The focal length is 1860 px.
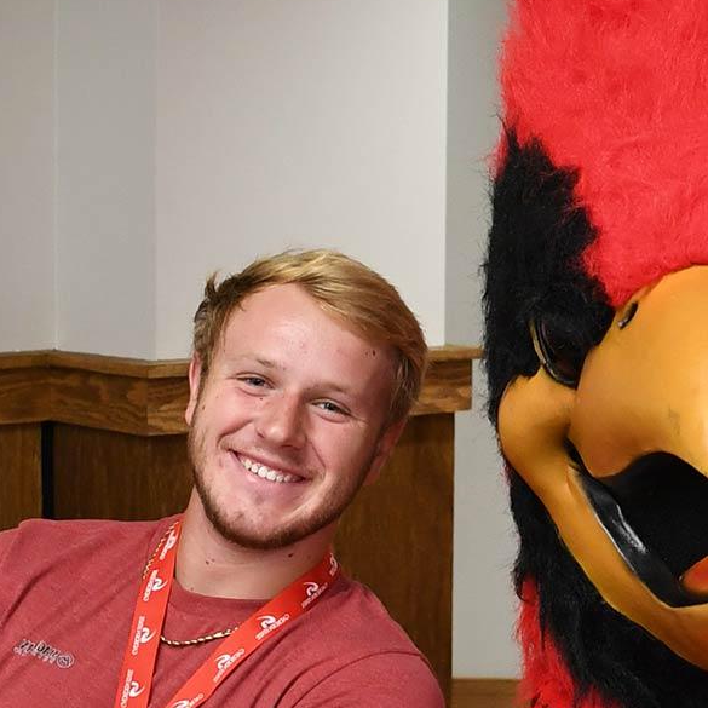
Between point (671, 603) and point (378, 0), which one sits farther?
point (378, 0)

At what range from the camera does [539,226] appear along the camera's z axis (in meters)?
1.41

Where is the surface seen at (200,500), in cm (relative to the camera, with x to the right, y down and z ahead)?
(-13, 13, 160)

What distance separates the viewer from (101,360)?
2.80m

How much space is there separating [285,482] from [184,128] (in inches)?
49.0

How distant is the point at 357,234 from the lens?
9.62ft

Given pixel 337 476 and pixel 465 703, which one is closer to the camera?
pixel 337 476

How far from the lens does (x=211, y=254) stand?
2771 millimetres

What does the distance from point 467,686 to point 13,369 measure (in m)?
1.90

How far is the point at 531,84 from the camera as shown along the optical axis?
4.78 ft

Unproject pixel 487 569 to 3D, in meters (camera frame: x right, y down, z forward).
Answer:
(0.32, 0.52, 4.42)

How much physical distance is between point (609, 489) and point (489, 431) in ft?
9.90

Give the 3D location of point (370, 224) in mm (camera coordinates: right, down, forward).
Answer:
(27, -204, 2946)

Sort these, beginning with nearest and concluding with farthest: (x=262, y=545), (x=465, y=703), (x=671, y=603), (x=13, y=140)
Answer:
(x=671, y=603) < (x=262, y=545) < (x=13, y=140) < (x=465, y=703)

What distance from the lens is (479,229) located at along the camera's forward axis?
4352 millimetres

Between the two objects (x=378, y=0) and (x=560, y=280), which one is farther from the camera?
(x=378, y=0)

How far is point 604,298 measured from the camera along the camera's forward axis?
1.36m

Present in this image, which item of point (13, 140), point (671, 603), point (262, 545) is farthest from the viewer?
point (13, 140)

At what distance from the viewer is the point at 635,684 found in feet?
4.50

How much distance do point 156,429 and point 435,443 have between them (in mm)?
525

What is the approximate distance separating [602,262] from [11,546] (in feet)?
2.09

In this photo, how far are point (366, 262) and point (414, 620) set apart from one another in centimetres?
60

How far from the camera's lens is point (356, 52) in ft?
9.57
